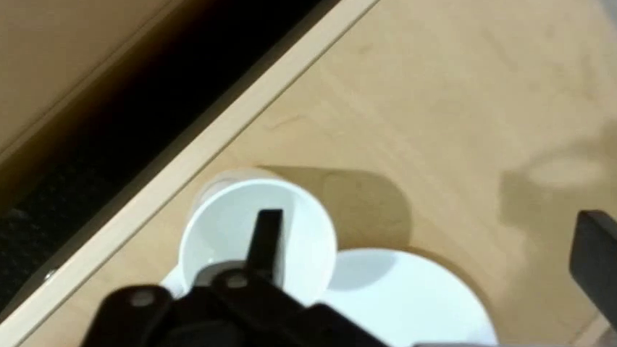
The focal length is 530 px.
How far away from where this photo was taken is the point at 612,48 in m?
0.45

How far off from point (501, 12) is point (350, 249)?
0.23 metres

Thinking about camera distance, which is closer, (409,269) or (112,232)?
(112,232)

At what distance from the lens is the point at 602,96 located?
455mm

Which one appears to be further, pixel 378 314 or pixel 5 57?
pixel 378 314

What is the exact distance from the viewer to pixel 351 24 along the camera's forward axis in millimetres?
396

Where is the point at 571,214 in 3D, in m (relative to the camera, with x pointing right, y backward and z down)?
(0.234, -0.464, 0.037)

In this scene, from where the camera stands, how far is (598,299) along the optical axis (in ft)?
0.47

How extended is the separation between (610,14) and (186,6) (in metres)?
0.38

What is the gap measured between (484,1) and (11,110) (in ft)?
1.20

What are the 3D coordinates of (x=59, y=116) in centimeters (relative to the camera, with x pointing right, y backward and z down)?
(-20.0, -43.7, -4.6)

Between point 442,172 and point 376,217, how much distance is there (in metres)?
0.07

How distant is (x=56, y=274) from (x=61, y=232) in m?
0.77

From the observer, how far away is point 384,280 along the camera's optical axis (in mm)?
428

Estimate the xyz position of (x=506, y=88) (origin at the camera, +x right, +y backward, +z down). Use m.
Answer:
(0.163, -0.430, -0.070)

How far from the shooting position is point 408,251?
0.43 m

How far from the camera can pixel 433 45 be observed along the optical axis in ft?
1.34

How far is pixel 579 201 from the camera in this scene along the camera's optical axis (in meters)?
0.46

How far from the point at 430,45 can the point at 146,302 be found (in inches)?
13.81

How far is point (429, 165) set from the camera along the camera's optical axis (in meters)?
0.42

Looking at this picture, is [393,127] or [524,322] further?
[524,322]
